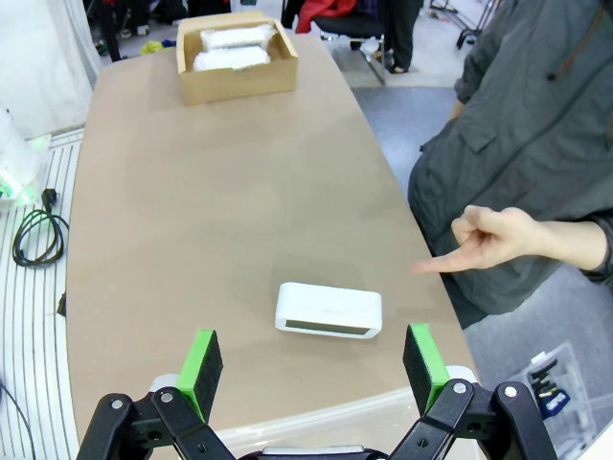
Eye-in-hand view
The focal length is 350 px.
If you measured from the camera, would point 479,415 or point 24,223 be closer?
point 479,415

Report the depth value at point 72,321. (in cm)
44.1 cm

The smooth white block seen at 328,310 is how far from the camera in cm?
42.4 cm

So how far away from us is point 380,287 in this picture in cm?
52.2 cm

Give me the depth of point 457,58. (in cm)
256.4 cm

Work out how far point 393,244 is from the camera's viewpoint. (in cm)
56.0 cm

